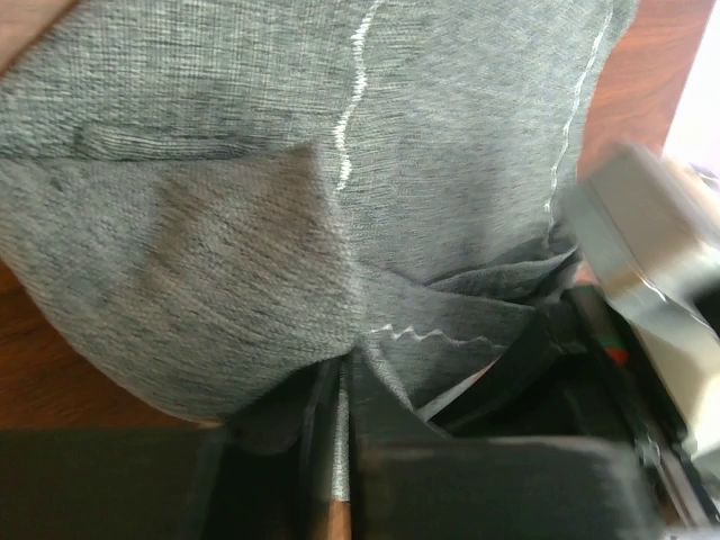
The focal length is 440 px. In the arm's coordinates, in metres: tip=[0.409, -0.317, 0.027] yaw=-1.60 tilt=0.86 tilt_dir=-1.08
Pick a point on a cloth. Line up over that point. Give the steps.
Cloth: at (253, 190)
Spot straight below the gripper: (325, 335)
Gap right in the picture ≈ -0.032 m
Gap up in the picture ≈ 0.061 m
Picture right, in the arm's axes = (cos(yaw), sin(yaw)) = (cos(-1.60), sin(-1.60)) = (-0.029, -1.000)
Picture up, in the arm's axes = (-sin(yaw), cos(yaw)) = (1.000, -0.029)
Move = gap right × picture right + gap up × picture up = -0.032 × (-0.029, -1.000) + 0.061 × (1.000, -0.029) = (0.062, 0.030) m
New position = tip + move = (0.409, -0.317) + (0.062, 0.030) = (0.471, -0.287) m
Length of the move = √(0.062² + 0.030²) = 0.069 m
Already lined up (within 0.02 m)? 0.069 ≥ 0.02, so no
